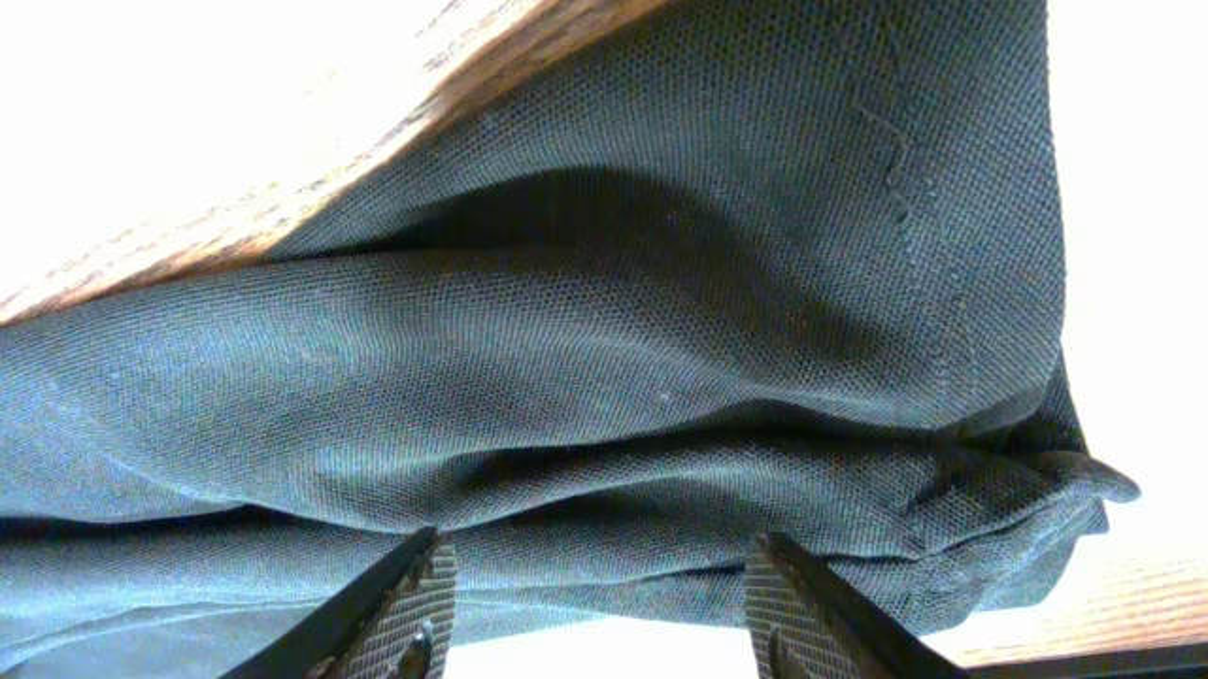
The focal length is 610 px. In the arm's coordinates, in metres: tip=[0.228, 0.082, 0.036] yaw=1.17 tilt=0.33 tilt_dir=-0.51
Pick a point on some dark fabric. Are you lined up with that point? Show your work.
Dark fabric: pixel (655, 331)
Spot straight below the gripper: (603, 431)
Gap right in the image ≈ 0.008 m
Gap up in the image ≈ 0.025 m
Image right, in the arm's axes = (cos(yaw), sin(yaw)) = (cos(1.17), sin(1.17)) = (0.390, 0.921)
Image up, in the arm's axes = (-sin(yaw), cos(yaw)) = (-0.921, 0.390)
Move = gap right · image right + gap up · image up = 0.008 · (0.390, 0.921) + 0.025 · (-0.921, 0.390) = (-0.020, 0.017) m
Target = tip + move = (0.228, 0.082) + (-0.020, 0.017) = (0.208, 0.099) m
Length of the move = √((-0.020)² + 0.017²) = 0.026 m
Lined up (within 0.02 m)? 0.026 ≥ 0.02, so no
